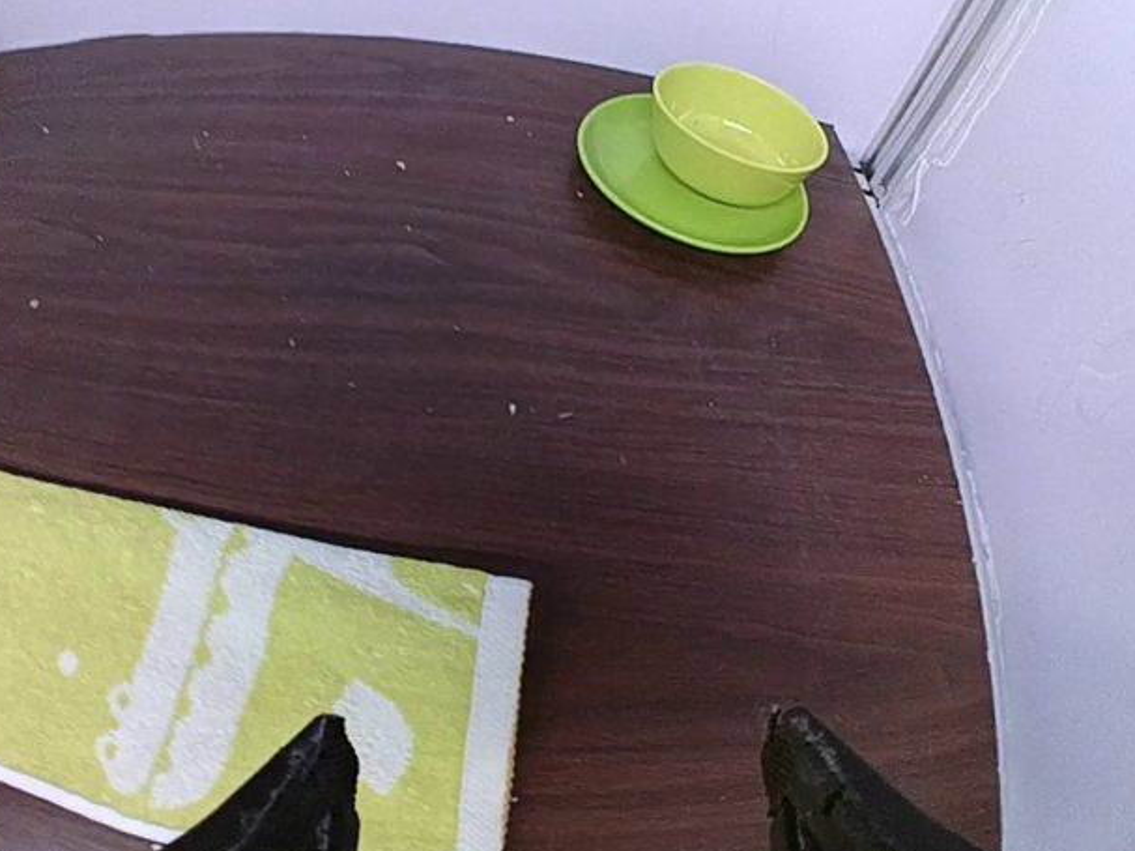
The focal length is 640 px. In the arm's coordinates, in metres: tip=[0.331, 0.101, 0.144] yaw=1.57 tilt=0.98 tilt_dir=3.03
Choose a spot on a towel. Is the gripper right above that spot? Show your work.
Towel: at (137, 649)
Spot straight below the gripper: (505, 757)
Error right in the image ~ -0.142 m
Error up in the image ~ 0.025 m
Image right, in the arm's axes = (cos(yaw), sin(yaw)) = (cos(1.57), sin(1.57)) = (0.001, 1.000)
Image up, in the arm's axes = (-sin(yaw), cos(yaw)) = (-1.000, 0.001)
Move = error right * image right + error up * image up = -0.142 * (0.001, 1.000) + 0.025 * (-1.000, 0.001) = (-0.025, -0.142) m
New position = tip + move = (0.331, 0.101) + (-0.025, -0.142) = (0.306, -0.041) m
Distance to move = sqrt((-0.025)**2 + (-0.142)**2) = 0.144 m
Lined up (within 0.02 m)? 0.144 >= 0.02, so no
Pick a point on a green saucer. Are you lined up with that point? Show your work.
Green saucer: at (619, 158)
Spot straight below the gripper: (505, 757)
Error right in the image ~ 0.061 m
Error up in the image ~ 0.324 m
Image right, in the arm's axes = (cos(yaw), sin(yaw)) = (cos(1.57), sin(1.57)) = (0.001, 1.000)
Image up, in the arm's axes = (-sin(yaw), cos(yaw)) = (-1.000, 0.001)
Move = error right * image right + error up * image up = 0.061 * (0.001, 1.000) + 0.324 * (-1.000, 0.001) = (-0.324, 0.061) m
New position = tip + move = (0.331, 0.101) + (-0.324, 0.061) = (0.007, 0.162) m
Distance to move = sqrt((-0.324)**2 + 0.061**2) = 0.330 m
Lined up (within 0.02 m)? 0.330 >= 0.02, so no
